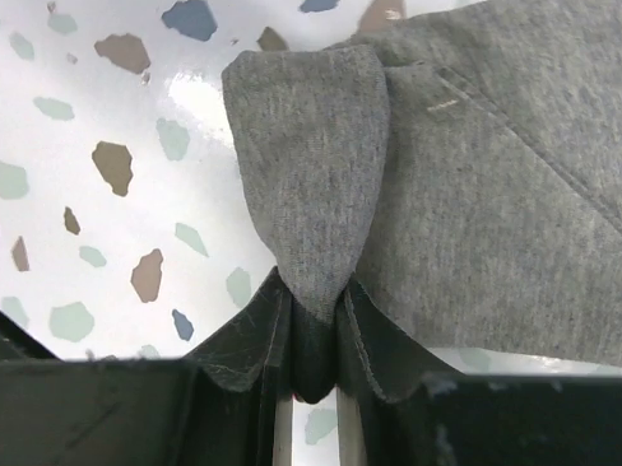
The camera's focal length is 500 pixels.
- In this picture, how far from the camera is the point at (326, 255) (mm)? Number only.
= 118
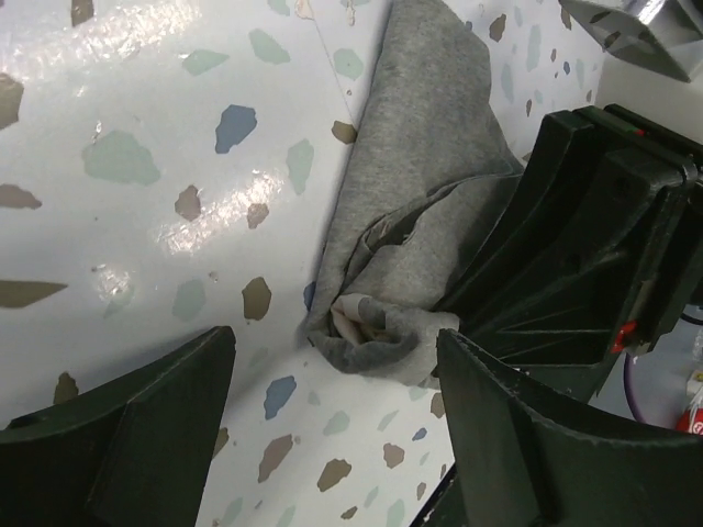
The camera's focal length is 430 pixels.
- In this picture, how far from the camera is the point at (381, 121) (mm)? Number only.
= 177
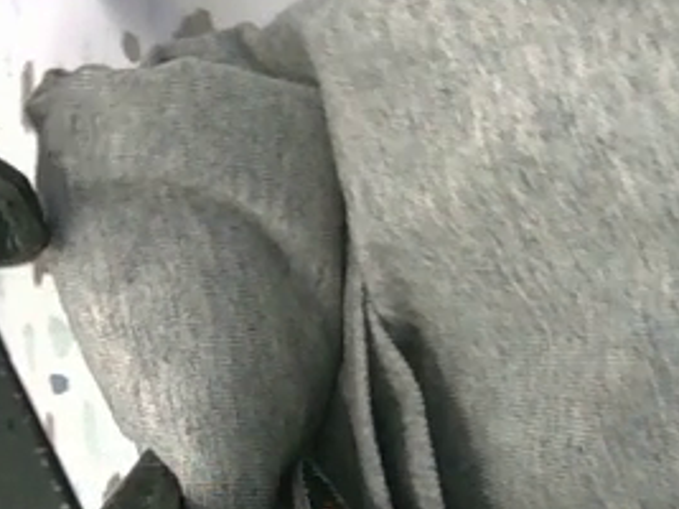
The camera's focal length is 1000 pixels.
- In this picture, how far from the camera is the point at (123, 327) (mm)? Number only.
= 123
